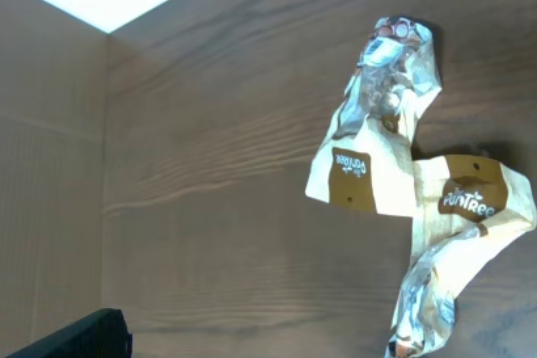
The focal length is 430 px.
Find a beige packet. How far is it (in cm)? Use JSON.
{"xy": [362, 168], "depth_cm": 44.1}
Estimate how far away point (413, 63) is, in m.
0.437
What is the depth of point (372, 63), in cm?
47.1
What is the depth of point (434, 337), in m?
0.377
